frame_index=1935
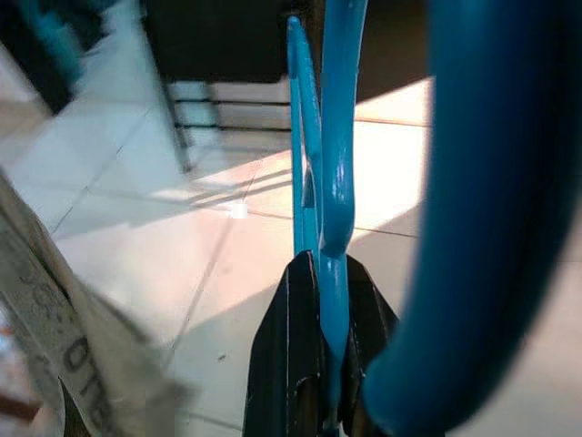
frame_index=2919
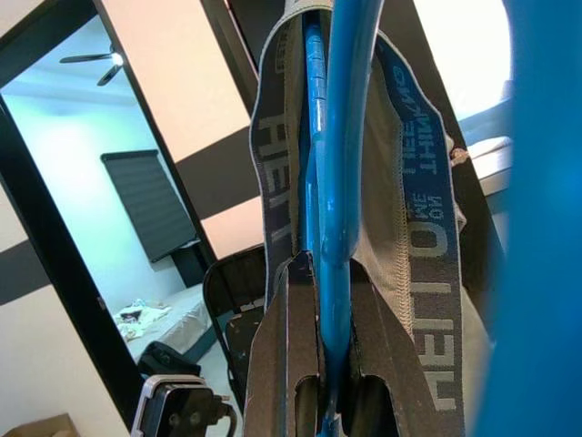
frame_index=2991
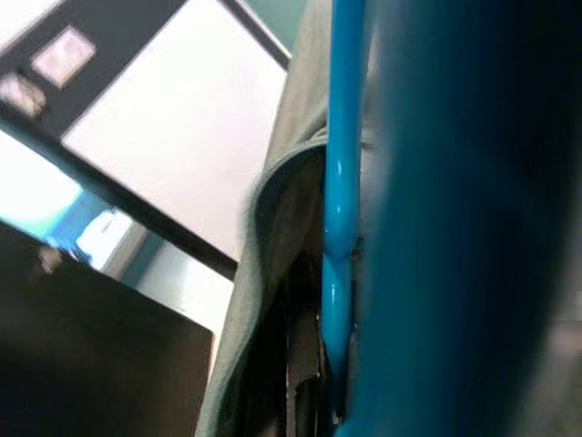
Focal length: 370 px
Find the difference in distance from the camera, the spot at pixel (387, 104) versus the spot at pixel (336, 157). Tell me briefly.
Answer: The spot at pixel (387, 104) sits 2.5 in further back.
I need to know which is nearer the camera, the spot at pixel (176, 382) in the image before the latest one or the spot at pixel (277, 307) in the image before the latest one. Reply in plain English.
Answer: the spot at pixel (277, 307) in the image before the latest one
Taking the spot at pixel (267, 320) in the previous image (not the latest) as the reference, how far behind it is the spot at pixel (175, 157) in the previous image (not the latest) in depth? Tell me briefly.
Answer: Roughly 41.1 in.
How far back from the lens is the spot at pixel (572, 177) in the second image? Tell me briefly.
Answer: It's 5.2 in away.
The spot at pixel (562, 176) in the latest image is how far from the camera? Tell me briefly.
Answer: The depth is 5.6 in.
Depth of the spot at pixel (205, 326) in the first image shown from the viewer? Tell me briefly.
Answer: About 32.5 in.
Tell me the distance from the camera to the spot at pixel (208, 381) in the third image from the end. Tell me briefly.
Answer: 30.2 in or so.
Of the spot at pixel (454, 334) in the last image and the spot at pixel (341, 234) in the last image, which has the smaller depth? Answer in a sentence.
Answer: The spot at pixel (341, 234) in the last image is nearer.
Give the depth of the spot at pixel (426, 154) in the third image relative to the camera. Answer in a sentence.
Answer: The camera is 5.0 in from the spot at pixel (426, 154) in the third image.
